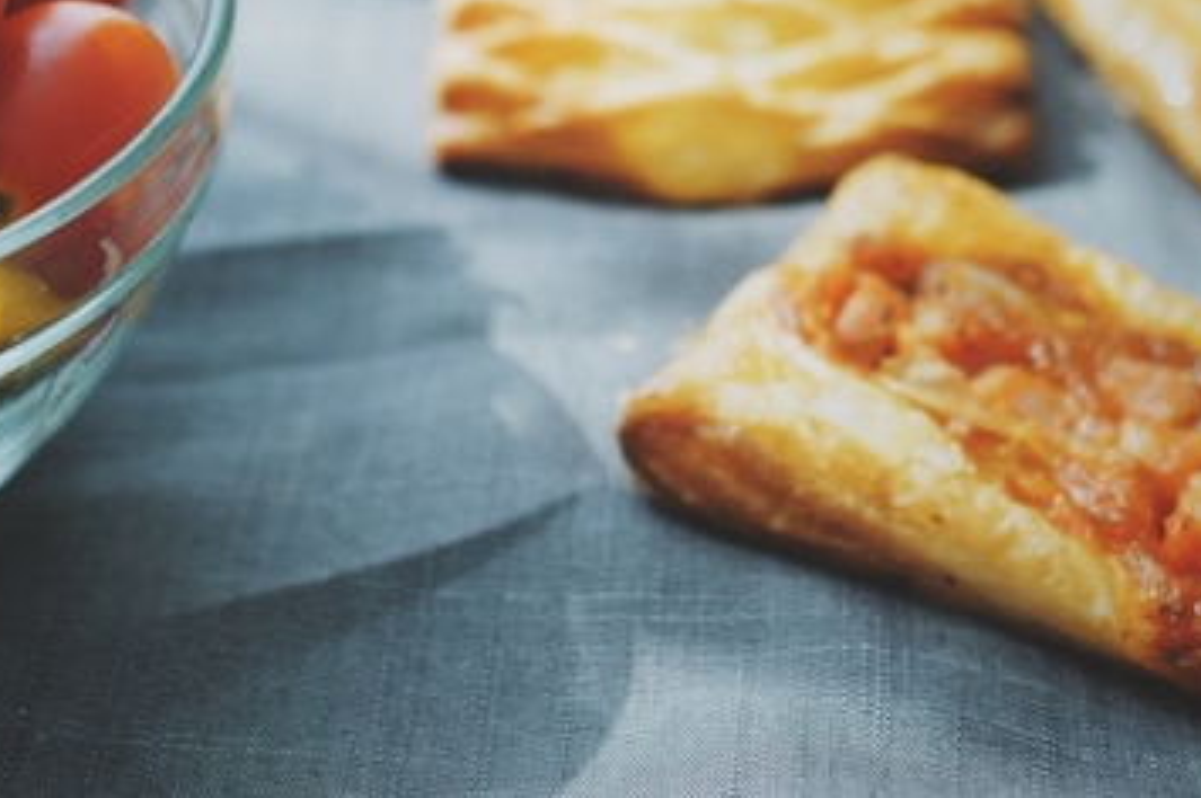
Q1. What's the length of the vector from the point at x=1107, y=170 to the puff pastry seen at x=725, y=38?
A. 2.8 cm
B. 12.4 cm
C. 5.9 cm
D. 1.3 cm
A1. C.

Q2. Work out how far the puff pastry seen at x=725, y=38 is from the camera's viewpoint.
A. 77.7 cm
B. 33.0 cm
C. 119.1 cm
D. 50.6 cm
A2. D.

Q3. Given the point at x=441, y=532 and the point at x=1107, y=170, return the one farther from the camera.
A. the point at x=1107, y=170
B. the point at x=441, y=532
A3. A.

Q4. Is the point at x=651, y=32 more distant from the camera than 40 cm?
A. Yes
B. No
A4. A.

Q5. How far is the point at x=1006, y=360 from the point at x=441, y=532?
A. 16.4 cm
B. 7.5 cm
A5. B.

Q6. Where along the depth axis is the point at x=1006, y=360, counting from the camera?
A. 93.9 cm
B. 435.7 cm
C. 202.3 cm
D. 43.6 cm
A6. D.

